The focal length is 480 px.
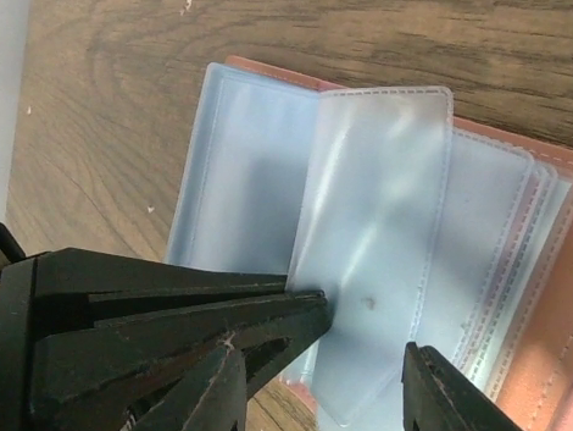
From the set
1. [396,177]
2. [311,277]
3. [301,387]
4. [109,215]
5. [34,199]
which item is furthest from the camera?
[34,199]

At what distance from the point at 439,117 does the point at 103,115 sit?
0.27 metres

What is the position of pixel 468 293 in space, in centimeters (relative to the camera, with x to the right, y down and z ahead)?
(4.4, 1.9, 11.4)

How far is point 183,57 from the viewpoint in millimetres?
239

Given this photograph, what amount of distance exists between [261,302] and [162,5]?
0.20 meters

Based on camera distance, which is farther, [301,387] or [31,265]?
[301,387]

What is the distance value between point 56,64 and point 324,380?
0.38 m

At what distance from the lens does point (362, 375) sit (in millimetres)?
138

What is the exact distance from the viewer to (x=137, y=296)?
0.427 ft

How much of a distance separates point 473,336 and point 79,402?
91mm

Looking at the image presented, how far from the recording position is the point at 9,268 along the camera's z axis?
13.3 centimetres

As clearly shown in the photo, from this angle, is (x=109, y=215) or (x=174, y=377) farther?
(x=109, y=215)

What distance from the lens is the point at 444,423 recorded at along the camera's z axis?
6.7 centimetres

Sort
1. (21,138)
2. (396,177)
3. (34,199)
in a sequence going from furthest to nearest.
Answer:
(21,138) → (34,199) → (396,177)

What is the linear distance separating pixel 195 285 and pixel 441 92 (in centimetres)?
8.5

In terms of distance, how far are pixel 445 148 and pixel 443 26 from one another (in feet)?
0.12

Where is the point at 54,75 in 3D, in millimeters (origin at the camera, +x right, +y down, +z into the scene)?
(-202, -122, 421)

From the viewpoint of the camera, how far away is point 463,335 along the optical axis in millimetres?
115

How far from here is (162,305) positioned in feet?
0.44

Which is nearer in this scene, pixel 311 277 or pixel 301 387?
pixel 311 277

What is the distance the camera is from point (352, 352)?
14.1 centimetres

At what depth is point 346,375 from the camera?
0.469 feet

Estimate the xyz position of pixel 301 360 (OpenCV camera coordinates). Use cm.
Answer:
(0.5, 4.8, 15.9)
